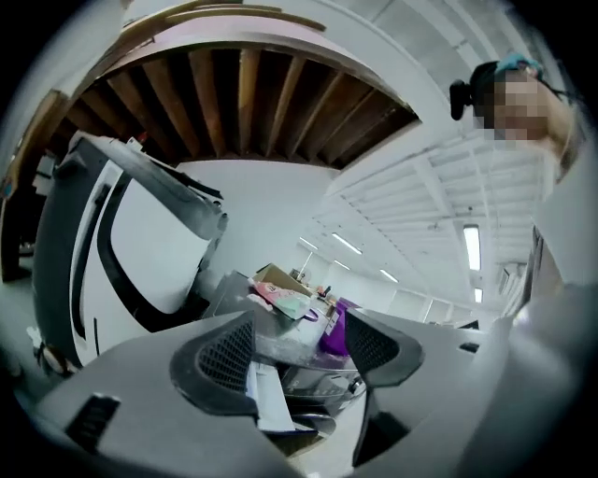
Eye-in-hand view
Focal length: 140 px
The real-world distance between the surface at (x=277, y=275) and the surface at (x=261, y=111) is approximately 1.4 m.
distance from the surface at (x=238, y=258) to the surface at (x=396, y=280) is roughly 5.8 m
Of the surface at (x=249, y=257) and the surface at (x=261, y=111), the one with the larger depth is the surface at (x=249, y=257).
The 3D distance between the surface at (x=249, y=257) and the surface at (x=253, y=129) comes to 1.3 m.
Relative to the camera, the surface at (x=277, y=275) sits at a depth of 1.2 m.
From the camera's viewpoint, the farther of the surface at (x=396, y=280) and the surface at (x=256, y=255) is the surface at (x=396, y=280).
